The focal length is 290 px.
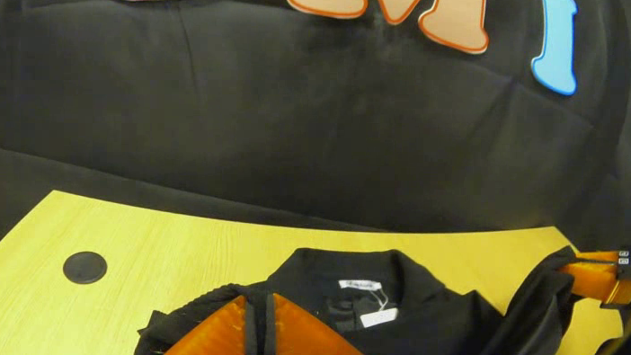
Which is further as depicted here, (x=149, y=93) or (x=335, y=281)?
(x=149, y=93)

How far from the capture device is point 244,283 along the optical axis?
0.899 ft

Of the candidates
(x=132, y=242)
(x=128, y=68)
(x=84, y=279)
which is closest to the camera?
(x=84, y=279)

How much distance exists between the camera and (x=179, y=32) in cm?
31.3

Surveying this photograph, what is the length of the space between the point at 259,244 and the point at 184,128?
21.7cm

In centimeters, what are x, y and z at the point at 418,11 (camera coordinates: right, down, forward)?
(16.2, -26.3, 32.5)

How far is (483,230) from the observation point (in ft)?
1.673

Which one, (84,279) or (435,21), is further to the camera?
(435,21)

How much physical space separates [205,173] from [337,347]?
371 mm

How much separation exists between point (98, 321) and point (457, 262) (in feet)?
1.535

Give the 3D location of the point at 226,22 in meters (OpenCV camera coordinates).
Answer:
(-0.112, -0.238, 0.316)

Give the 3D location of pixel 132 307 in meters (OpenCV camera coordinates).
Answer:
(-0.160, 0.142, 0.196)

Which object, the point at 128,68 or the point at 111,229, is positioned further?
the point at 128,68

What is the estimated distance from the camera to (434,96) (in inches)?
15.30

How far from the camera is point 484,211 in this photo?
1.614 feet

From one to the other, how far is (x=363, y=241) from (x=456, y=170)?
0.703ft

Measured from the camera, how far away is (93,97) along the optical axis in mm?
327

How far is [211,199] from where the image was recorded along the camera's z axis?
42.3 centimetres

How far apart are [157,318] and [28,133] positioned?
1.534 feet

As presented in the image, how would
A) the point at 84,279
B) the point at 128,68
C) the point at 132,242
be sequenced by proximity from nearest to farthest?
1. the point at 84,279
2. the point at 132,242
3. the point at 128,68

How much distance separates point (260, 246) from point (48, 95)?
459mm

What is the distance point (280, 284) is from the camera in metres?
0.264

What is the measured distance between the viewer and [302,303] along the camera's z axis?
0.251 meters
